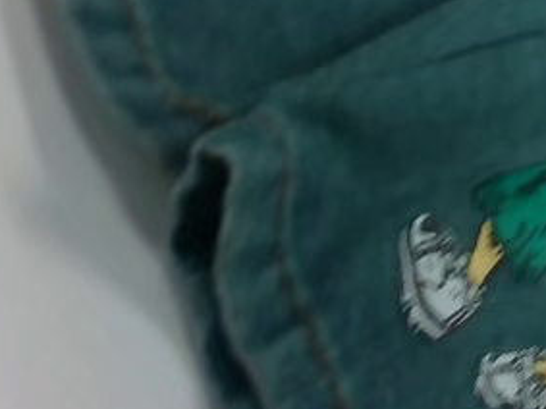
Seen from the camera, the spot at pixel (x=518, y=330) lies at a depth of 0.252 meters.
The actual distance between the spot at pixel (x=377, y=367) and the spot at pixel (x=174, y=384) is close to 0.041 meters.
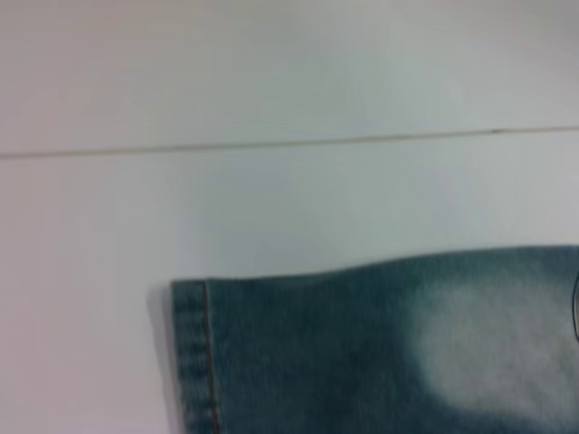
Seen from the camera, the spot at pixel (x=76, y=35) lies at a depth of 0.383 meters.
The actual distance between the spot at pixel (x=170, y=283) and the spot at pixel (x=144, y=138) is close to 0.106 meters.
